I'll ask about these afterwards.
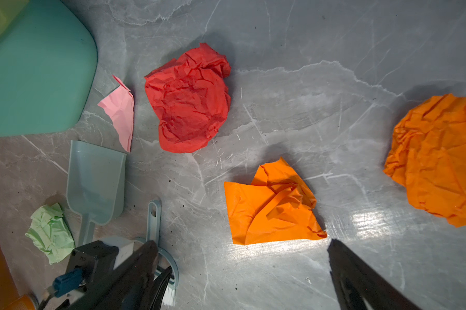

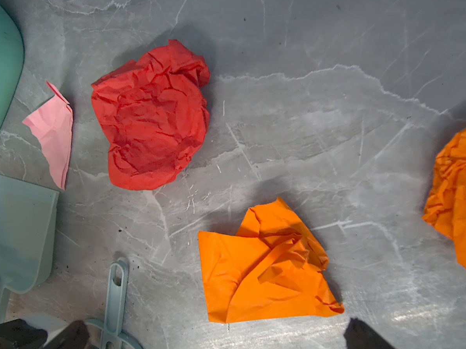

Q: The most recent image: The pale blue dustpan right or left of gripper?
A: Left
